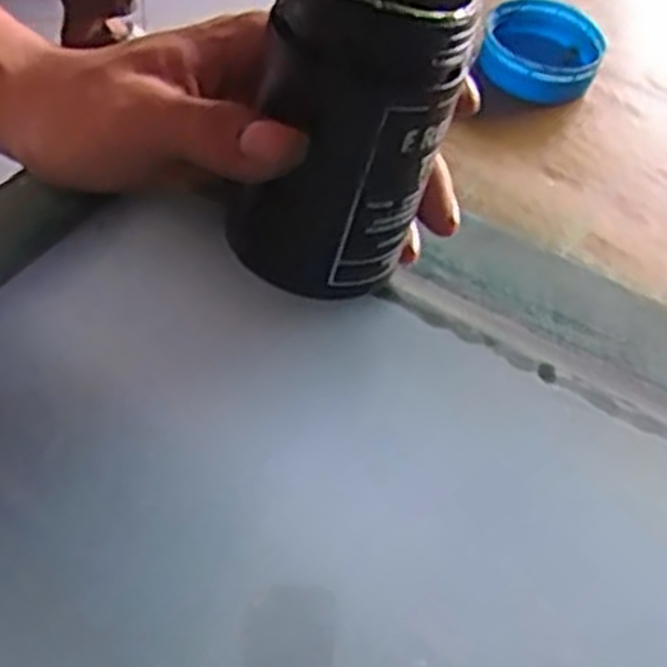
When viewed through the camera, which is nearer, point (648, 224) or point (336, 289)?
point (336, 289)

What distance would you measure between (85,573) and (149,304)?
108 millimetres

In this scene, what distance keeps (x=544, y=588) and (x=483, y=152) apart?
0.240 metres

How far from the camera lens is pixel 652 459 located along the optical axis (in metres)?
0.310

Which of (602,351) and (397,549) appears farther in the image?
(602,351)

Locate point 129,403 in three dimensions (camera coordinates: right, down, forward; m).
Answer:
(-0.066, 0.023, 0.326)

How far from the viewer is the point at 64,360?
1.088ft

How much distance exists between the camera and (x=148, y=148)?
0.982 feet

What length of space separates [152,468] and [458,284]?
0.124 m

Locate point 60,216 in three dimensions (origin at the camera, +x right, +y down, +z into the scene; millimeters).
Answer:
(-101, -43, 370)

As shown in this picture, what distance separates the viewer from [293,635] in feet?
0.877

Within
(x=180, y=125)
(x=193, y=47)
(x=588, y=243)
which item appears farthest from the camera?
(x=588, y=243)

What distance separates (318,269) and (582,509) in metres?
0.107

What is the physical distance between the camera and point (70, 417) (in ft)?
1.041

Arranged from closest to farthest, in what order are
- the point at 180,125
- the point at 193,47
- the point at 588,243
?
1. the point at 180,125
2. the point at 193,47
3. the point at 588,243

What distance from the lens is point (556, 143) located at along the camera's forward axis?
47.7 cm

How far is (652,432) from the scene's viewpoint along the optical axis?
317 millimetres

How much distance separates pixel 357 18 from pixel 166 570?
0.158 m

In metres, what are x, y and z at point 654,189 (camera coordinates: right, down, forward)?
(0.149, -0.067, 0.462)

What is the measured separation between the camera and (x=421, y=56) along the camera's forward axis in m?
0.266

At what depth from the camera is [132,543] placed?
0.943 ft

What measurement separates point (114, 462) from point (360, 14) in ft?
0.496

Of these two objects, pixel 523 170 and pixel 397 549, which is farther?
pixel 523 170
